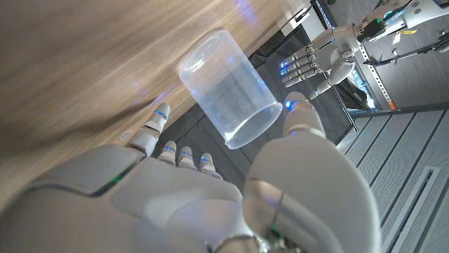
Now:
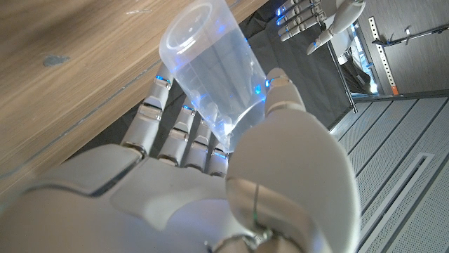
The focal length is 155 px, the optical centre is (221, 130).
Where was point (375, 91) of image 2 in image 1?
[373, 106]
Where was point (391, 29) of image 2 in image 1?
[379, 51]
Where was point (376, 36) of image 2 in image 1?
[366, 57]
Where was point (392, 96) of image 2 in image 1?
[390, 111]
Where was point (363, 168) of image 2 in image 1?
[371, 184]
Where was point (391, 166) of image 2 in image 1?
[400, 181]
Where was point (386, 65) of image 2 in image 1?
[379, 83]
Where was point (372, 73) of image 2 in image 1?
[368, 90]
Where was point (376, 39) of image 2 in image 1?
[366, 60]
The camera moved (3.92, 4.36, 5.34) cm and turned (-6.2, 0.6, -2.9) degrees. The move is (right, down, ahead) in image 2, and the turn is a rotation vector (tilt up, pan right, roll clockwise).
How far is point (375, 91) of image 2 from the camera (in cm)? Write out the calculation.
Match in image 1: (373, 106)
Lens distortion: small
Without the rotation = (373, 106) rotated by (6.2, -0.6, 2.9) degrees = (374, 97)
Shift in y = 97 - 91 = 6 px, too small to triangulate
Depth ≈ 181.2 cm
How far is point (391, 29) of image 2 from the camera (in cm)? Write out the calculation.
Match in image 1: (379, 51)
Lens distortion: small, but non-square pixels can throw off triangulation
Depth ≈ 144.1 cm
